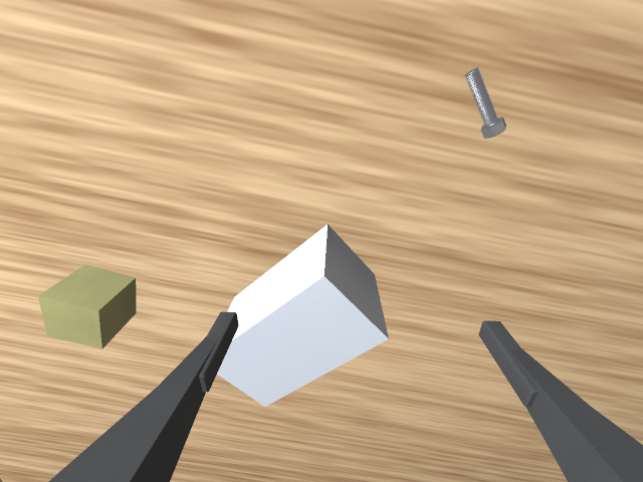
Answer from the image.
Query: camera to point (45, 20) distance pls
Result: Approx. 4.2 inches
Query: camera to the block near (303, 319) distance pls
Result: Approx. 4.3 inches
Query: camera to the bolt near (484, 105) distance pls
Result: Approx. 4.2 inches
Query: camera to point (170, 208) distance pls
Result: Approx. 5.5 inches
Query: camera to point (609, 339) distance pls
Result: Approx. 6.5 inches
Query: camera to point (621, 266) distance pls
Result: Approx. 5.6 inches
